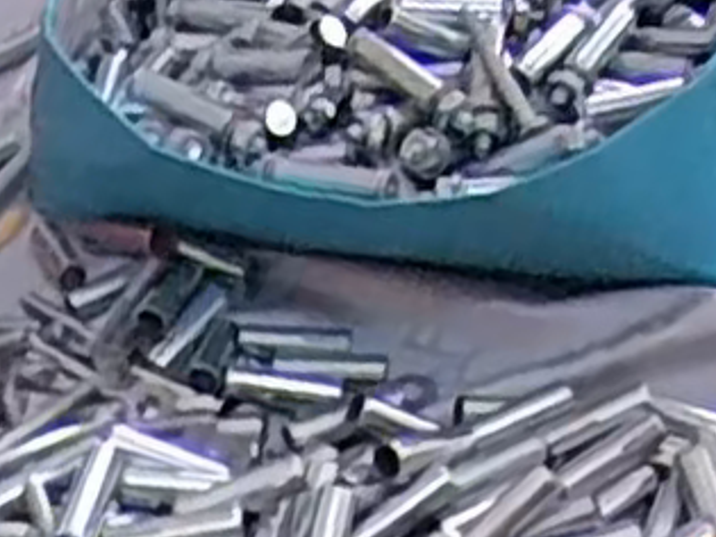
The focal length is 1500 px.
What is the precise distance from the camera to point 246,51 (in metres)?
0.538

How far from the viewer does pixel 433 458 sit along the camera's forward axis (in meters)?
0.450

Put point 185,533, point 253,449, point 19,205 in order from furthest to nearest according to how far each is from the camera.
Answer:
1. point 19,205
2. point 253,449
3. point 185,533

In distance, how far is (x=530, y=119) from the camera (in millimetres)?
499

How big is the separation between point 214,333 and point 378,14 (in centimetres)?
12.6

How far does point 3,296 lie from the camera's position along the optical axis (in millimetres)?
564

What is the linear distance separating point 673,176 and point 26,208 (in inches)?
10.13

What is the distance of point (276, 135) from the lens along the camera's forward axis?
508 millimetres

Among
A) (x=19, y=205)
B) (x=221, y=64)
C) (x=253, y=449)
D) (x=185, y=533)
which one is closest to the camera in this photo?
(x=185, y=533)

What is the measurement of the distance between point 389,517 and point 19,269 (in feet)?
0.681

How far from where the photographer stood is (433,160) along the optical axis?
49.8cm

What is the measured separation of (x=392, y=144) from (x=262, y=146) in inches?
1.72

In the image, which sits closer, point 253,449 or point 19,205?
point 253,449

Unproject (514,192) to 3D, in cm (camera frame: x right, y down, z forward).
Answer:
(5.1, -2.5, 48.2)

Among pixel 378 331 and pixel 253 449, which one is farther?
pixel 378 331

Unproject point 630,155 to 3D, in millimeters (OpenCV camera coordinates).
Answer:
(88, -36, 484)

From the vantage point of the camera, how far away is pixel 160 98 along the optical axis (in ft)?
1.672

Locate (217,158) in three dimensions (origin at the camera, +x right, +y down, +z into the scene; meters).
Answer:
(-0.047, -0.037, 0.496)

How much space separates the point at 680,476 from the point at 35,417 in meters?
0.208

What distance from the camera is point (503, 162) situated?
19.30 inches

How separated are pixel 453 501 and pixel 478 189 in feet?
0.332

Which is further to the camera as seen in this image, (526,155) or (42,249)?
(42,249)

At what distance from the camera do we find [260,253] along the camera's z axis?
0.566 meters
